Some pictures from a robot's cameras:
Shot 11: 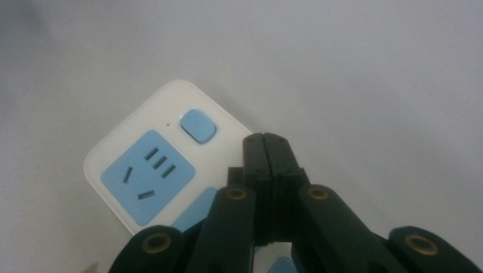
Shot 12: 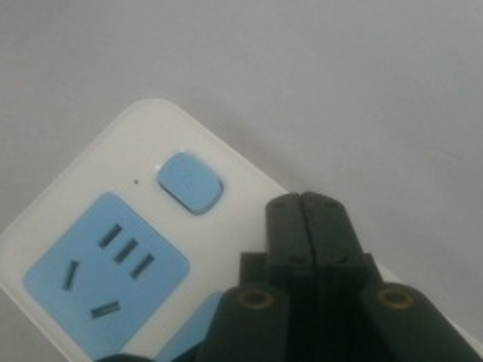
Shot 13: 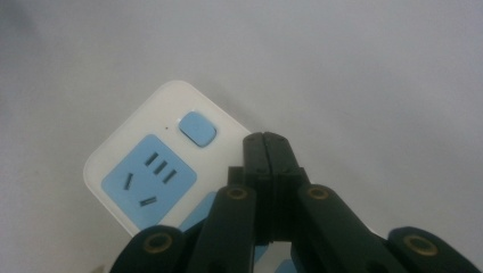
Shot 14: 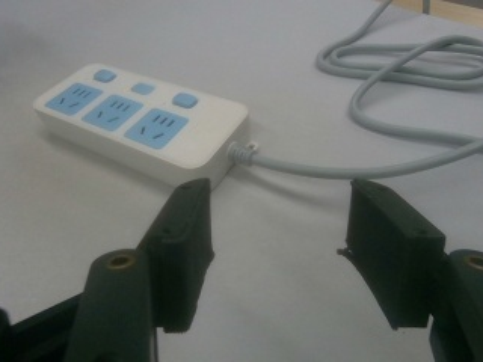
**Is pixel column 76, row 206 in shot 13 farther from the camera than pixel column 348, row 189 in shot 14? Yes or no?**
no

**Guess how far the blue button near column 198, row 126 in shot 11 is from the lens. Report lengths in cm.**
12.1 centimetres

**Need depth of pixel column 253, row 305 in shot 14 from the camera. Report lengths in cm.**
17.7 centimetres

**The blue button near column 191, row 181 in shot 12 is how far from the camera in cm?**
11.9 centimetres

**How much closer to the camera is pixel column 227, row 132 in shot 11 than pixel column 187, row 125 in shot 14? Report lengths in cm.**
10.8 centimetres

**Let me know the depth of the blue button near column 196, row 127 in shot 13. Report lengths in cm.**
11.8 centimetres

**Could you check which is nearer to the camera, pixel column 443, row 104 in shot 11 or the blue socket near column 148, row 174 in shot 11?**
the blue socket near column 148, row 174 in shot 11

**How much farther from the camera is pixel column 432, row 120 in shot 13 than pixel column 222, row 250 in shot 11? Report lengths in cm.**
9.4 centimetres

